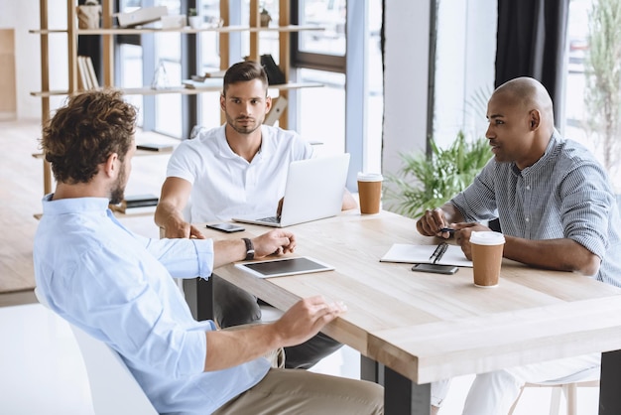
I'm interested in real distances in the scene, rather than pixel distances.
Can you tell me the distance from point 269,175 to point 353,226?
65 cm

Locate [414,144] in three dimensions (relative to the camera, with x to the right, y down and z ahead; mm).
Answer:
(657, -399, 6039)

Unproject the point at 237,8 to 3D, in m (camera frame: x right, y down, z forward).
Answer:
(-0.66, -1.79, 8.56)

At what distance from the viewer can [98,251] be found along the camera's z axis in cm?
190

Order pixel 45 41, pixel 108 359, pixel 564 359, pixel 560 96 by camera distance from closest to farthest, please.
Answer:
pixel 108 359 → pixel 564 359 → pixel 560 96 → pixel 45 41

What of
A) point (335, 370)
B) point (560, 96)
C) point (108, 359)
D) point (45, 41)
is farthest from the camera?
point (45, 41)

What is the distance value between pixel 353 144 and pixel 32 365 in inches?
149

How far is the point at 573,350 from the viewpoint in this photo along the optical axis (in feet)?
6.46

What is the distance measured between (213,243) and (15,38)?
972 centimetres

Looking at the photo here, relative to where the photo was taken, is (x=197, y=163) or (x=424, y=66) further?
(x=424, y=66)

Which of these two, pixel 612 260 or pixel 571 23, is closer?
pixel 612 260

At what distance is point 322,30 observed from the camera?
21.6ft

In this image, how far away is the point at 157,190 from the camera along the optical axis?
25.3ft

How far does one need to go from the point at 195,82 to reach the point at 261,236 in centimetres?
363

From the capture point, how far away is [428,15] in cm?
583

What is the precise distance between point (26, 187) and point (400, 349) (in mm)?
6531

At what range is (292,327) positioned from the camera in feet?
6.63

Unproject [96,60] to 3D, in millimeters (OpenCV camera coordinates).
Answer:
(-2617, -1803, 11664)

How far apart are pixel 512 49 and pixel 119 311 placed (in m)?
3.41

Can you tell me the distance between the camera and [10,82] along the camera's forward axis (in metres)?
11.6

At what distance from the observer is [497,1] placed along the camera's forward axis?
16.9ft

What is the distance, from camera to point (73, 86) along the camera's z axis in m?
5.52

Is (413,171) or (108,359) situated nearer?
(108,359)
